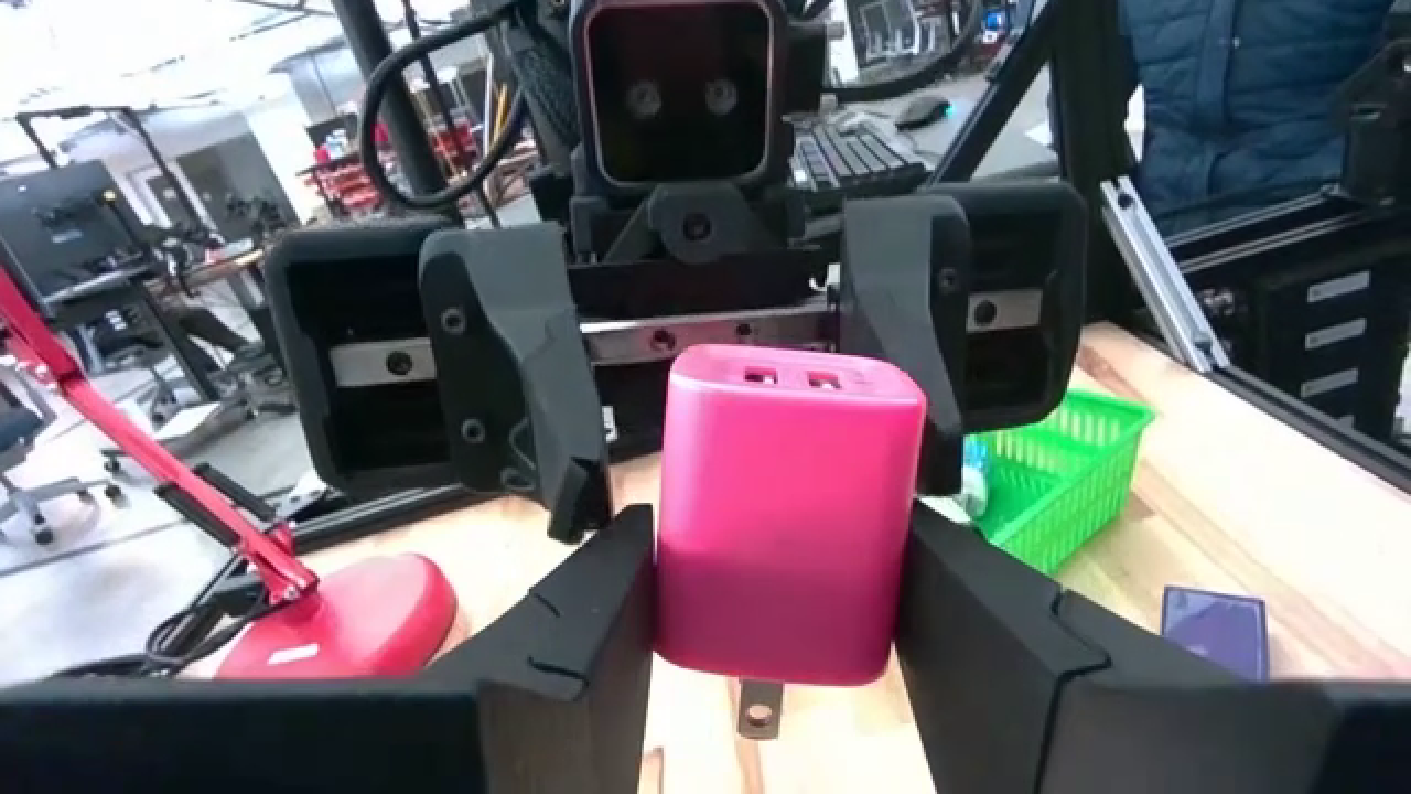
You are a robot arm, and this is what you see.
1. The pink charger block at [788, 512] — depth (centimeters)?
roughly 8.8 cm
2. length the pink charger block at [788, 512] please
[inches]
roughly 1.7 in
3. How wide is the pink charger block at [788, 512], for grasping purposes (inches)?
roughly 1.2 in
